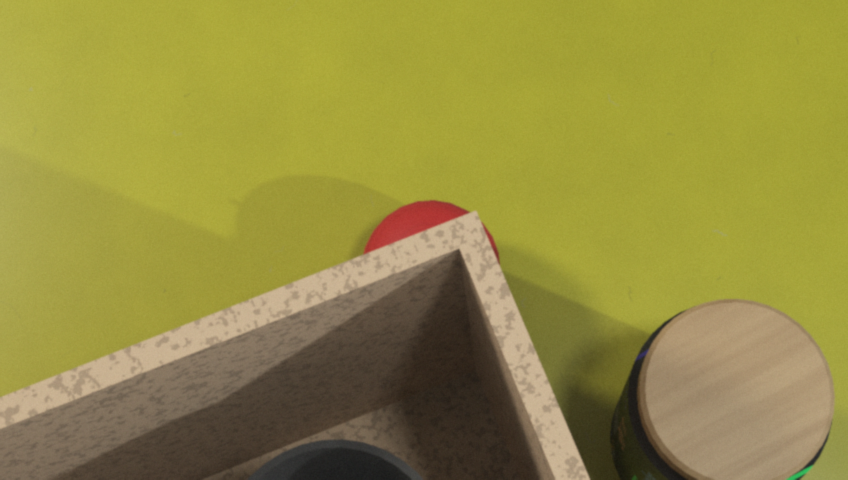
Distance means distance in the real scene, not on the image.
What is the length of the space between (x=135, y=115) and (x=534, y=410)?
0.35m

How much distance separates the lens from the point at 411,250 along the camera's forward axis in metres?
0.48

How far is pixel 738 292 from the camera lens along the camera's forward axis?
0.69 metres

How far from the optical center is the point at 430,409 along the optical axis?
0.68 metres

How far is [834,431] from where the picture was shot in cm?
67.3

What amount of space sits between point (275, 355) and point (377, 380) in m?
0.11

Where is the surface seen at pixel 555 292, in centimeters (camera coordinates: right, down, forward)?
(6.5, 2.6, 70.0)

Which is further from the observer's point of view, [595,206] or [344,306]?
[595,206]

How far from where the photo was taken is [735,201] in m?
0.71

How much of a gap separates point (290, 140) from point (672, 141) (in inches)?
7.66

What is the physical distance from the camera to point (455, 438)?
0.68 metres

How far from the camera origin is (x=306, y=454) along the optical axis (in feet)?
1.70

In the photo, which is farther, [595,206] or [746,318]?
[595,206]

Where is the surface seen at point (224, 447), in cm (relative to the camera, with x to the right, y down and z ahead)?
(-8.9, 9.2, 63.4)

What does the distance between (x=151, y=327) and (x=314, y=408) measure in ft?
0.40

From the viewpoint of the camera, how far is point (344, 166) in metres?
0.72

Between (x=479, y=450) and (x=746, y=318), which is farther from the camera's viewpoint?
(x=479, y=450)

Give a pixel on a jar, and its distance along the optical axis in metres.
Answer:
[724, 398], 0.544 metres
